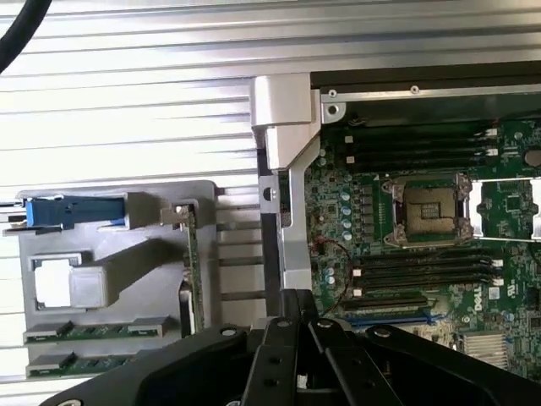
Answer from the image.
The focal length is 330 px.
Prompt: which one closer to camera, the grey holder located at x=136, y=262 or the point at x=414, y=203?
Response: The grey holder located at x=136, y=262 is closest.

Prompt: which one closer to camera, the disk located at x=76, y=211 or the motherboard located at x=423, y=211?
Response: The disk is closest.

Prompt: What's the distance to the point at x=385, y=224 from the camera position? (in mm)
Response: Maybe 356 millimeters.

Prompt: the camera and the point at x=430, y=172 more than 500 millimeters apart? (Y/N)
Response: N

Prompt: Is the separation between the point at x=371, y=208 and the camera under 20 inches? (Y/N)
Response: Y

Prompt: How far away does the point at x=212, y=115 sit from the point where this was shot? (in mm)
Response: Close to 368 millimeters.

